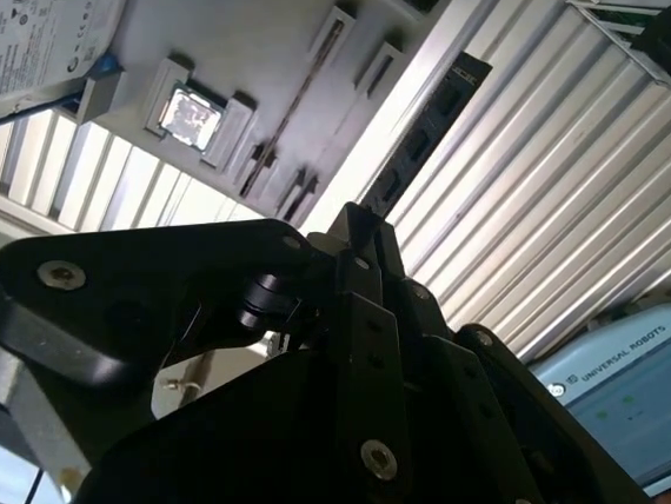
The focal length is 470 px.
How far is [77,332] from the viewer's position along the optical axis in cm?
6.6

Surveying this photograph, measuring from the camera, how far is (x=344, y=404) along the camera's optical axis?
6.9cm

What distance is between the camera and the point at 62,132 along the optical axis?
0.346 meters

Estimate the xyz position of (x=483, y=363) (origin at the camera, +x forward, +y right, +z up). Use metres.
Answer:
(0.107, 0.034, -0.026)

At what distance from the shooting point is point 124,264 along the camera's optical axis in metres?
0.082

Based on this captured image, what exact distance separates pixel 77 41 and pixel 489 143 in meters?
0.268

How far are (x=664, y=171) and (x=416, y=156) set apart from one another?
29.2 centimetres

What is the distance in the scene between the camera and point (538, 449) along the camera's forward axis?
3.64 inches

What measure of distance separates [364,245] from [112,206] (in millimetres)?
309

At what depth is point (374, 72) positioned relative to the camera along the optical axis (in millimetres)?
289

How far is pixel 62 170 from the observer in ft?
1.187

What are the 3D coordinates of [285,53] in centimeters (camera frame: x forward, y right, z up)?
(30.0, -3.2, 12.8)

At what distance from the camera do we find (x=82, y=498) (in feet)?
0.169

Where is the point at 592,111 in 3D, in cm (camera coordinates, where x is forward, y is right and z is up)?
(31.7, 17.9, 9.8)

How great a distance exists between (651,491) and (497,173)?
0.404 metres

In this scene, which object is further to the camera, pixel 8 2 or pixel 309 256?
pixel 8 2

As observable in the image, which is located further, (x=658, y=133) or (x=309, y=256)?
(x=658, y=133)

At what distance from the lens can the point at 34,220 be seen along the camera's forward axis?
387mm

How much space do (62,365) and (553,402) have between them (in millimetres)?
94

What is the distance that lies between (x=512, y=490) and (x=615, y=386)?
41.8 centimetres

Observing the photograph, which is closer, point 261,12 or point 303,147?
point 261,12

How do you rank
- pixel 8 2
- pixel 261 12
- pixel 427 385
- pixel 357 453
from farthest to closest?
1. pixel 261 12
2. pixel 8 2
3. pixel 427 385
4. pixel 357 453

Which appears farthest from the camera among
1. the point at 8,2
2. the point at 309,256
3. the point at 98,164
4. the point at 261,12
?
the point at 98,164
